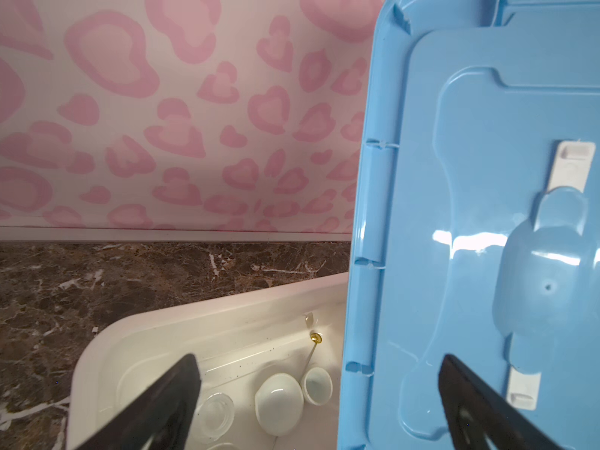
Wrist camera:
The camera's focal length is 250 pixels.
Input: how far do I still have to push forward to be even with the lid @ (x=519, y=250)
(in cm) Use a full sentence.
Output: Ignoring sideways offset, the lid @ (x=519, y=250) is ahead of the fingertips along the tool axis by 6.7 centimeters.
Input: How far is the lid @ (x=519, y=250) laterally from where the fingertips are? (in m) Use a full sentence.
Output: Relative to the jaws, the side-to-side position of the lid @ (x=519, y=250) is 0.125 meters right.
